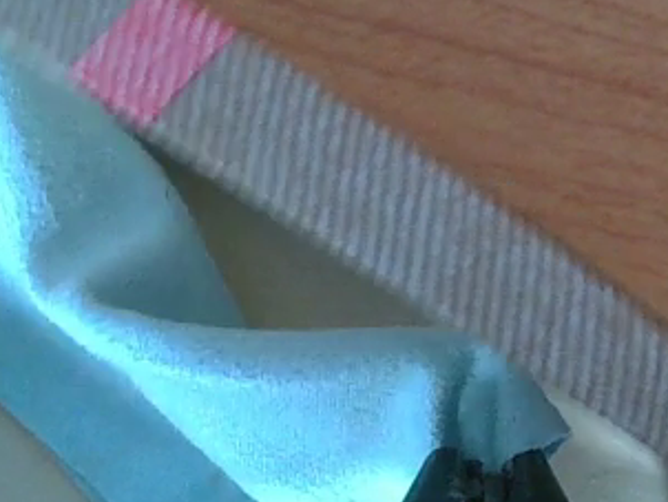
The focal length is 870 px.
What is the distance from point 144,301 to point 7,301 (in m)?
0.03

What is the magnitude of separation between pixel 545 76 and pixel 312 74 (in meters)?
0.04

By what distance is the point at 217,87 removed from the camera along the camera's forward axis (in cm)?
8.7

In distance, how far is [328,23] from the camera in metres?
0.13

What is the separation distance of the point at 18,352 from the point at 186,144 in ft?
0.22

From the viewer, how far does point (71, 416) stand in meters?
0.14

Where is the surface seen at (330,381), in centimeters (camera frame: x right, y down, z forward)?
(0.0, 1.5, 10.3)

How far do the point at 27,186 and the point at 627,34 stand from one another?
8.2 centimetres

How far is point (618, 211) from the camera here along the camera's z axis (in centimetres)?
11.7

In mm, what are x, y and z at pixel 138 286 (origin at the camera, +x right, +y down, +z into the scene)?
(-26, 5, 126)

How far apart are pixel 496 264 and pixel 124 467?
0.08 meters

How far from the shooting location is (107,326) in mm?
122

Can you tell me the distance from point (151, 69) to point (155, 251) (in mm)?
44

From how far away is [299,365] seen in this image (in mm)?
106

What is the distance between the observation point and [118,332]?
4.81 inches

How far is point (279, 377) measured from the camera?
0.11m

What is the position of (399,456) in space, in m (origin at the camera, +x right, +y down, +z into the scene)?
(0.008, 0.024, 0.102)

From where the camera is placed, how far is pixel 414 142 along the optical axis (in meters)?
0.13
